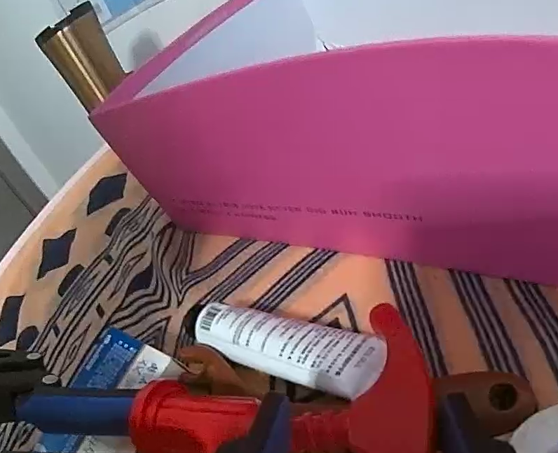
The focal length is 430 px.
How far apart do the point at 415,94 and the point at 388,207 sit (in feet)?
0.190

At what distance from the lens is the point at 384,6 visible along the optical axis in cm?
33.5

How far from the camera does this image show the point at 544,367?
12.5 centimetres

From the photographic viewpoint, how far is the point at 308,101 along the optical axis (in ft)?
0.478

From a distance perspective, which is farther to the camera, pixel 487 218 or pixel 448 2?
pixel 448 2

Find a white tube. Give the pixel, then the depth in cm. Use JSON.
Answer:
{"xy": [295, 343], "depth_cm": 16.1}

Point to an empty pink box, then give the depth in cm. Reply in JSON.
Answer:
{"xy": [449, 164], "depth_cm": 13.3}

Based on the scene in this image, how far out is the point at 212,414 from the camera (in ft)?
0.419

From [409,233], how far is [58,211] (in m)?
0.445

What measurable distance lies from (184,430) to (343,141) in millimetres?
113

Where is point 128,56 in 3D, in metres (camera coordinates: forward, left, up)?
(0.663, 0.262, 0.292)

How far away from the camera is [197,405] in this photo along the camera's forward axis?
13.2 centimetres

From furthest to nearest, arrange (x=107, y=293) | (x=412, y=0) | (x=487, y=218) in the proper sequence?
(x=412, y=0) > (x=107, y=293) > (x=487, y=218)

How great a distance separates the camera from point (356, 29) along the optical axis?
14.57 inches

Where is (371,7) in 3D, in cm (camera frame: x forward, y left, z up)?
(34.2, -7.1, 19.7)

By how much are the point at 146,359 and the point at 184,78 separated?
0.201 meters

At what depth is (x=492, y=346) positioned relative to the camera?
0.462 ft

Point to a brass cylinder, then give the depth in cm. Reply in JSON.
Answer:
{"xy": [78, 59], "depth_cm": 46.1}

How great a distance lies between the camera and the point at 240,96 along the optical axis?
0.161 m

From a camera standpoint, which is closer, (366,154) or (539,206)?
(539,206)
